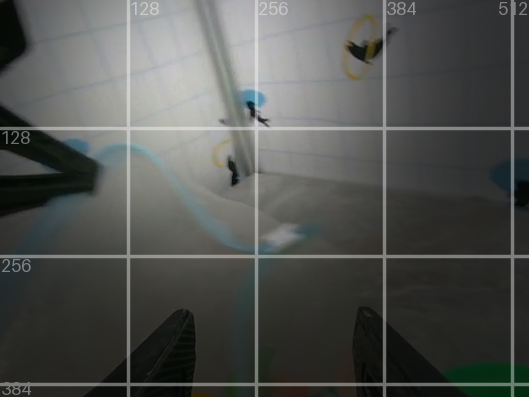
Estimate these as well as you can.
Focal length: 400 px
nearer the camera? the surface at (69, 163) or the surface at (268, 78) surface at (69, 163)
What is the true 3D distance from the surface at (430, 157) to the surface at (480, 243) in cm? 19.3
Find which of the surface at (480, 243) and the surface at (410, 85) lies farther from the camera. surface at (410, 85)
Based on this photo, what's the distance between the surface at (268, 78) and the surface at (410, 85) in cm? 30.3
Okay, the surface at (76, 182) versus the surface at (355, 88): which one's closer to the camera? surface at (76, 182)
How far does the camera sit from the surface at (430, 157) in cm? 65.0
